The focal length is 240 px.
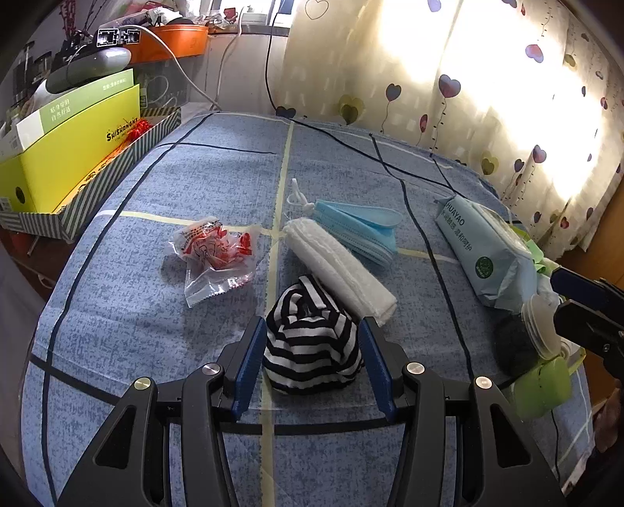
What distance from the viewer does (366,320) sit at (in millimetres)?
111

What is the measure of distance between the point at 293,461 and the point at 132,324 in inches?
5.16

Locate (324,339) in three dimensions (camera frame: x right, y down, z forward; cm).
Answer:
(0.8, 4.3, 12.7)

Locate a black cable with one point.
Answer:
(351, 148)

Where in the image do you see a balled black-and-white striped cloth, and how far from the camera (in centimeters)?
(312,339), 12.7 centimeters

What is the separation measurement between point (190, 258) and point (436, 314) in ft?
0.690

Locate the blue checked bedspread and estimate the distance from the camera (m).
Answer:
(176, 351), 0.125 m

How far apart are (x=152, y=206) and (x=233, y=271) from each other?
0.125 meters

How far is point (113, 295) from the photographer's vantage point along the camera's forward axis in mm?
128

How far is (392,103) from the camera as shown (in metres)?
0.437

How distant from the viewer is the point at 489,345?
0.593 feet

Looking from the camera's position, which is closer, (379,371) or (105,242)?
(379,371)

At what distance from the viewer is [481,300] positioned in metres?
0.213

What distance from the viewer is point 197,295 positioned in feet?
0.458

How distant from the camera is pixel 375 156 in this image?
0.404 m

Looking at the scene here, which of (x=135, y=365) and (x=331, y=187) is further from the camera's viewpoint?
(x=331, y=187)

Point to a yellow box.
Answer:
[70, 156]

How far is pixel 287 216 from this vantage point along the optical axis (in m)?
0.228

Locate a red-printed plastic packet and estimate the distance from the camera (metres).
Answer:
(215, 254), 0.156 metres

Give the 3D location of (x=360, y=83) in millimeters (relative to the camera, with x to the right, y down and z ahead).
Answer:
(110, -384, 404)

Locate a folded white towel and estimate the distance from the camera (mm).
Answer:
[339, 265], 161 mm

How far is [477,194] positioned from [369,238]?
42.3cm
